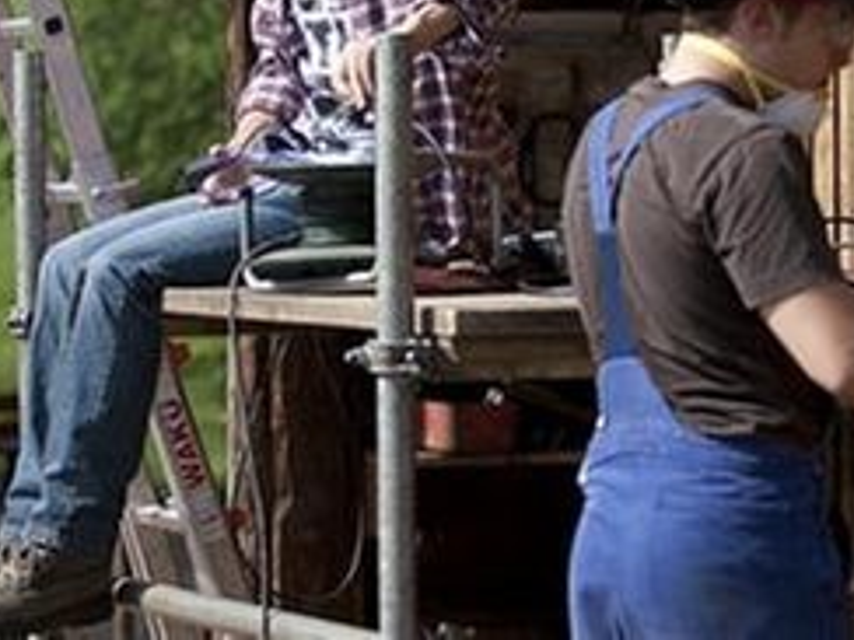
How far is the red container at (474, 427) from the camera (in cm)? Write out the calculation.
Edges: (420, 426), (516, 431)
Actual size ≈ 23.4 cm
Size in the image = √((516 - 420)² + (431 - 426)²) = 96 px
Focal length ≈ 5300 px
Distance from the camera = focal length × actual size / size in the image = 5300 × 23.4 / 96 = 1291.9 cm
